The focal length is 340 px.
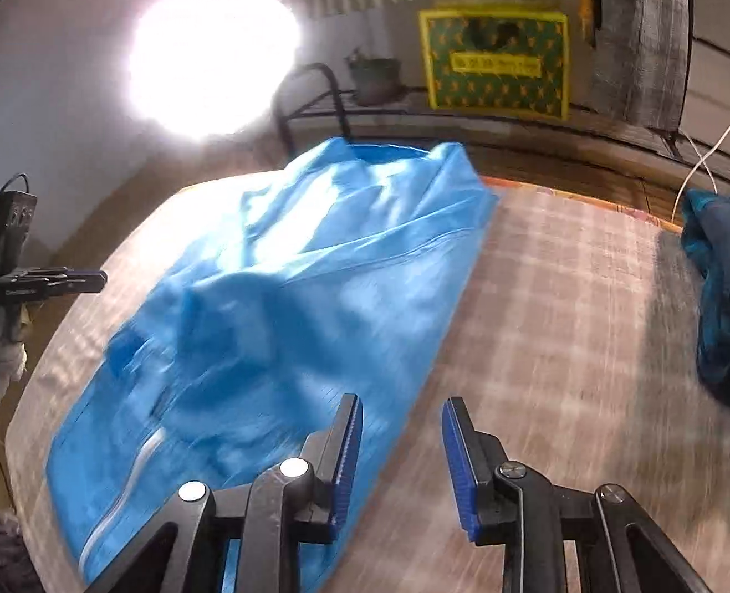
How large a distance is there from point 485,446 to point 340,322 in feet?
0.53

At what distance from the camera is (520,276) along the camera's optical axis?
0.26 meters

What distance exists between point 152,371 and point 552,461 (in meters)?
0.31

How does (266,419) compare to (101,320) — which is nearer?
(266,419)

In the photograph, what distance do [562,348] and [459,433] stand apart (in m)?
0.16

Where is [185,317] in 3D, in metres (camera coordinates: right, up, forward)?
(-0.139, -0.015, 0.240)

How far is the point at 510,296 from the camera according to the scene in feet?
0.81

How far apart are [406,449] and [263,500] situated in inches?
5.45

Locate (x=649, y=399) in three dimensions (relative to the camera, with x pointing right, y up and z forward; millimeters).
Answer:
(186, -67, 161)

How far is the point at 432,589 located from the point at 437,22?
92.5 cm

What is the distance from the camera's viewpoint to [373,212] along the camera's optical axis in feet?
1.03

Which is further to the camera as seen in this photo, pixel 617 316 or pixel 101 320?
pixel 101 320

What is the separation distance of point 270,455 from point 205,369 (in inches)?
3.38

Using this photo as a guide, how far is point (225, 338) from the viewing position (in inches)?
9.12

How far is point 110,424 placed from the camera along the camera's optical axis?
22.1 cm

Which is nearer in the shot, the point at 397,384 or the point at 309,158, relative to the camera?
the point at 397,384

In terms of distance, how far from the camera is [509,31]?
0.54 metres

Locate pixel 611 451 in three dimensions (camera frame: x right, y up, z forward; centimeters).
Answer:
(14.6, -9.2, 15.0)

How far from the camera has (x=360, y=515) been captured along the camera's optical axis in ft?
0.54

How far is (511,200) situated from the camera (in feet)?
1.08

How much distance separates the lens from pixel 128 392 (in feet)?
0.79
